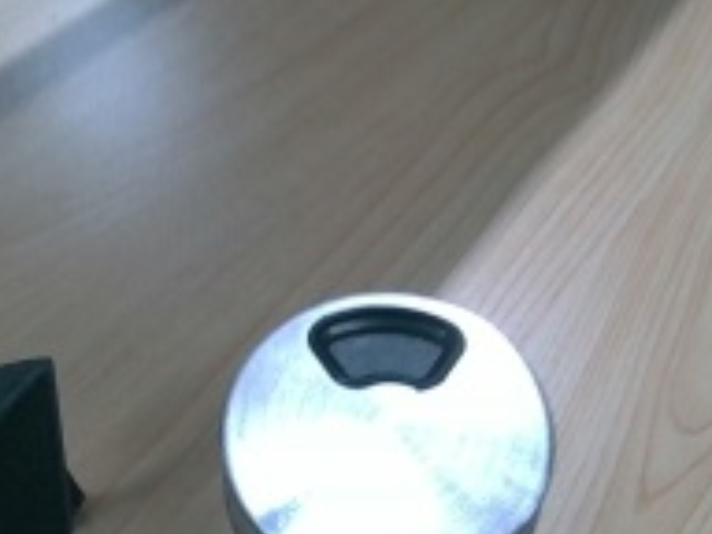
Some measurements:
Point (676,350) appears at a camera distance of 27 centimeters.
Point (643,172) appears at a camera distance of 34 centimeters.
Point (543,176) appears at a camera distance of 33 centimeters.
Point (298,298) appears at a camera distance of 28 centimeters.
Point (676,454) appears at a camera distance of 25 centimeters.
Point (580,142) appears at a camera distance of 35 centimeters.
